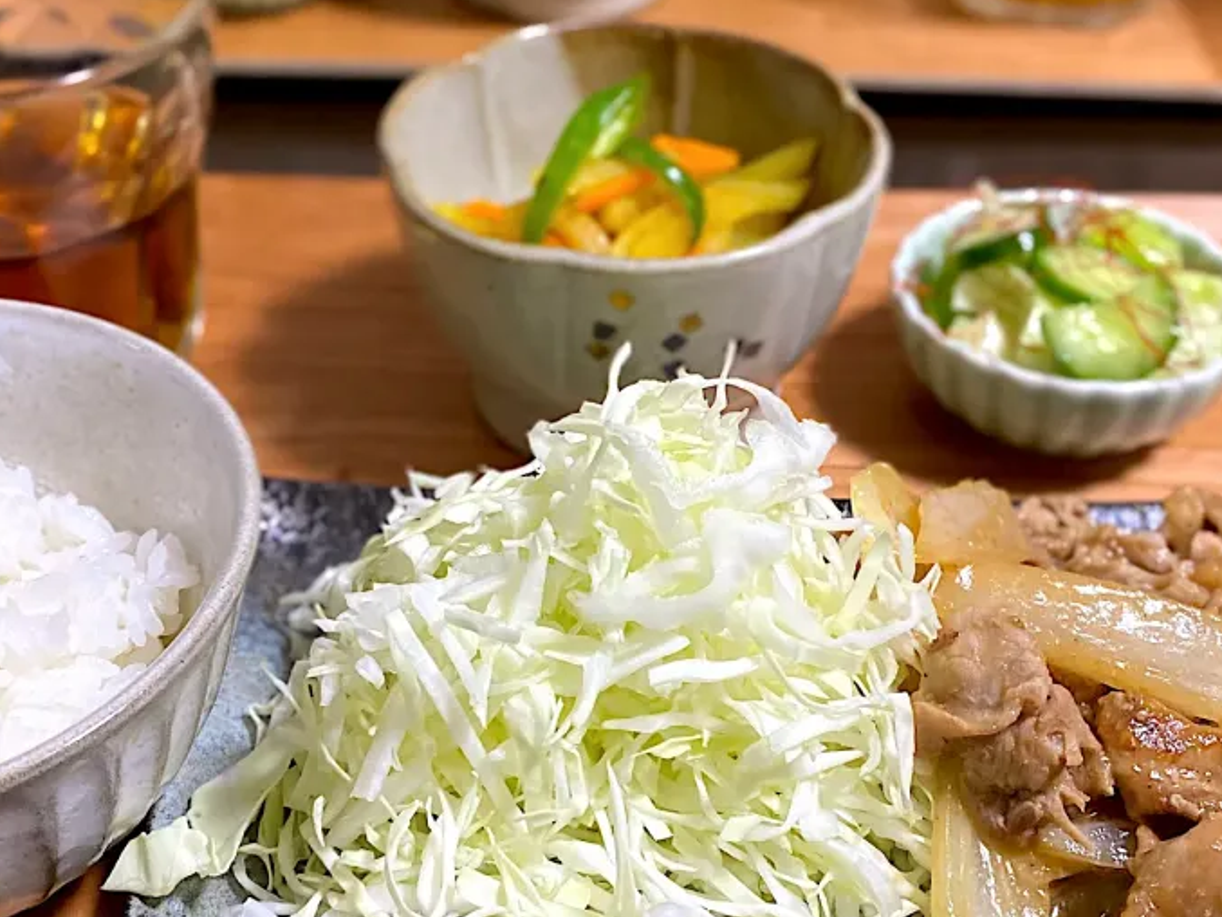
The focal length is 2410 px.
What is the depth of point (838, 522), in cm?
41.6
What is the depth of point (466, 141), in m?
0.519
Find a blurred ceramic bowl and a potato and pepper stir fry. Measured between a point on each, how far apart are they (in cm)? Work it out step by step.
Blurred ceramic bowl: at (607, 296), depth ~ 45.8 cm
Potato and pepper stir fry: at (647, 188), depth ~ 49.6 cm
Gap across the image ~ 2.9 cm
Depth gap = 49.6 - 45.8 = 3.8 cm
Total distance = sqrt(gap across the image**2 + depth gap**2) = sqrt(2.9**2 + 3.8**2) = 4.8 cm
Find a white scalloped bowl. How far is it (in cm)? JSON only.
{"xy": [1058, 396], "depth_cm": 48.4}
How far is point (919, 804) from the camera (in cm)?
40.9
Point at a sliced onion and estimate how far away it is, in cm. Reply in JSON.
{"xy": [1183, 656], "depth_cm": 40.6}
